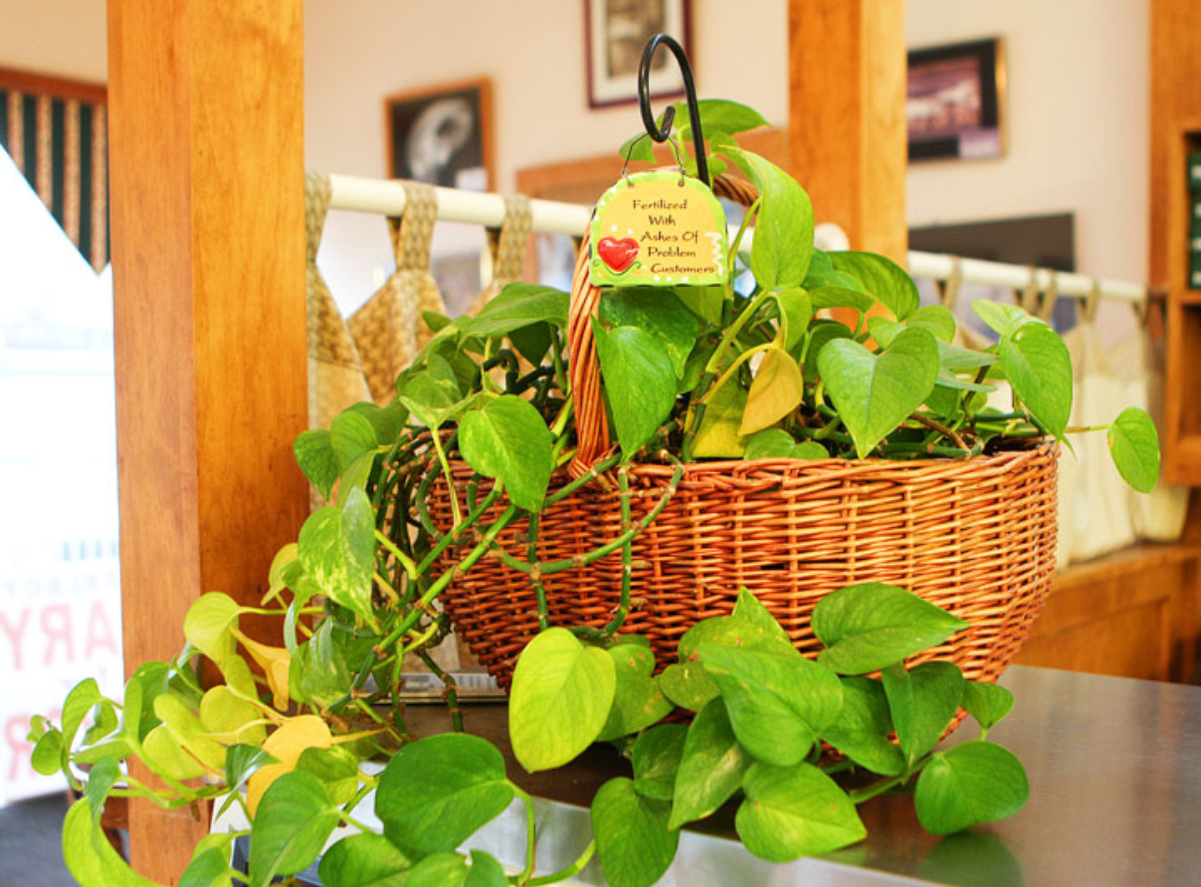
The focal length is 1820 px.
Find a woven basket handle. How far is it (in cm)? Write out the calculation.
Pixel: (587, 345)
Edges: (571, 472), (721, 175)
Size in pixels = √((721 − 571)² + (472 − 175)²) = 333 px
True size ≈ 21.7 cm
Depth = focal length × true size / size in pixels = 1820 × 21.7 / 333 = 118.6 cm
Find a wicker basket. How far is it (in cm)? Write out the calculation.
Pixel: (774, 537)
Edges: (434, 517), (1055, 537)
Size in pixels = √((1055 − 434)² + (537 − 517)²) = 621 px
True size ≈ 41.3 cm
Depth = focal length × true size / size in pixels = 1820 × 41.3 / 621 = 121.0 cm
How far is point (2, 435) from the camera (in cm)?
495.0
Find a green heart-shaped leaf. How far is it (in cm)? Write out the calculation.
Pixel: (878, 627)
Edges: (814, 632), (966, 622)
Size in pixels = √((966 − 814)² + (632 − 622)²) = 152 px
True size ≈ 9.6 cm
Depth = focal length × true size / size in pixels = 1820 × 9.6 / 152 = 114.9 cm
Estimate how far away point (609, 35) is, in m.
5.283
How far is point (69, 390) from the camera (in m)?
5.143
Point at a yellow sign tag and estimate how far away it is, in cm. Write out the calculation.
Pixel: (658, 234)
Edges: (589, 239), (724, 229)
Size in pixels = √((724 − 589)² + (239 − 229)²) = 135 px
True size ≈ 8.9 cm
Depth = focal length × true size / size in pixels = 1820 × 8.9 / 135 = 120.0 cm
